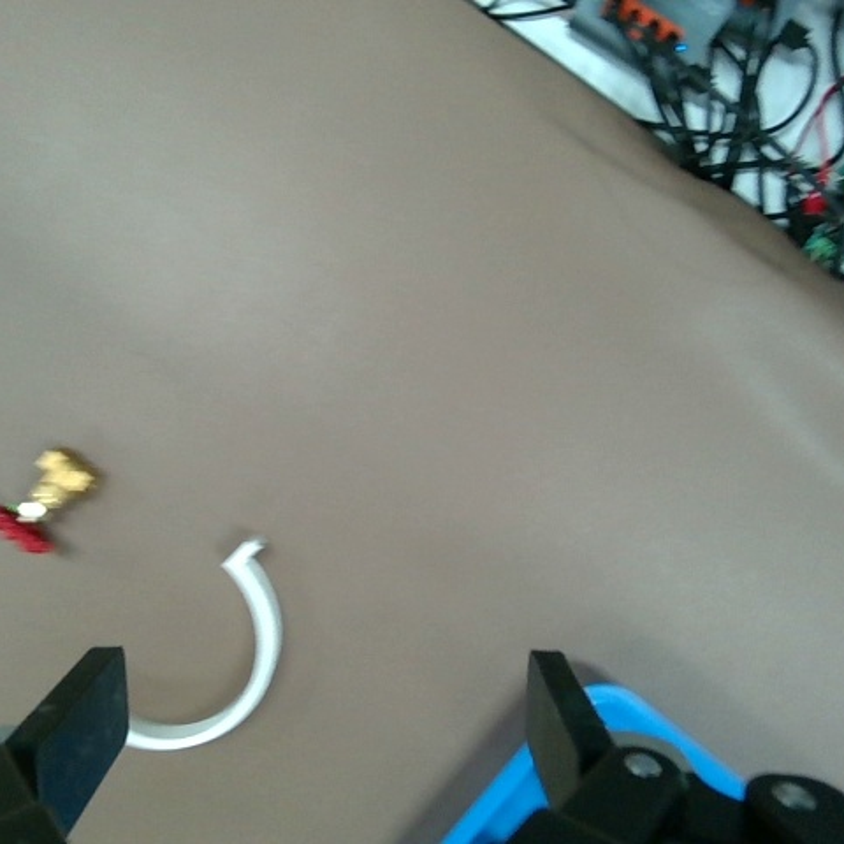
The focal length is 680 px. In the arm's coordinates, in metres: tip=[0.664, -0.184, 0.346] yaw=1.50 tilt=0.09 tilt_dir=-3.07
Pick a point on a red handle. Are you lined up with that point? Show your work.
Red handle: at (21, 530)
Where the gripper would land: (363, 512)
Offset right in the picture ≈ -0.241 m
Offset up in the picture ≈ -0.005 m
Picture right, in the arm's axes = (cos(yaw), sin(yaw)) = (cos(1.50), sin(1.50)) = (0.071, 0.997)
Picture up, in the arm's axes = (-sin(yaw), cos(yaw)) = (-0.997, 0.071)
Move = offset right · picture right + offset up · picture up = -0.241 · (0.071, 0.997) + (-0.005) · (-0.997, 0.071) = (-0.012, -0.241) m
Target = tip + move = (0.664, -0.184) + (-0.012, -0.241) = (0.652, -0.425) m
Distance to move = √((-0.012)² + (-0.241)²) = 0.241 m
Lined up (within 0.02 m)? 0.241 ≥ 0.02, so no
